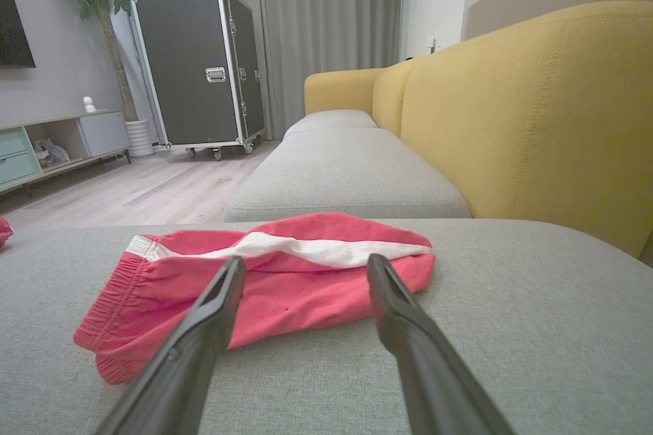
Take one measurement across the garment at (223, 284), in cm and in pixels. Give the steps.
True size ≈ 29.2 cm
Endpoints: (82, 322), (413, 233)
Size in the image = √((413 − 82)² + (322 − 233)²) = 343 px
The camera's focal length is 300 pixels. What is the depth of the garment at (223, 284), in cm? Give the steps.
Depth = focal length × true size / size in the image = 300 × 29.2 / 343 = 25.5 cm
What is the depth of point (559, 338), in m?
0.230
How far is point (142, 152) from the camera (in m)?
3.146
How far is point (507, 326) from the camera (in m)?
0.242
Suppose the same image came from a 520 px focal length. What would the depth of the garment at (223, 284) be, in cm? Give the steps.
Depth = focal length × true size / size in the image = 520 × 29.2 / 343 = 44.3 cm
